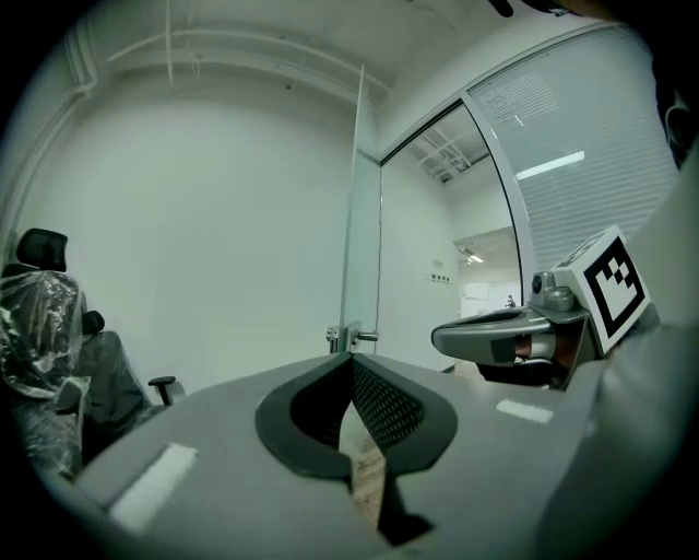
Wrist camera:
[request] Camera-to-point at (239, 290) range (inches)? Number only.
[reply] 34.3
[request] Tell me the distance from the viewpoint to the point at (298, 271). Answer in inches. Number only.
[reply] 42.4
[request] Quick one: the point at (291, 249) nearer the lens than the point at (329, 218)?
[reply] Yes
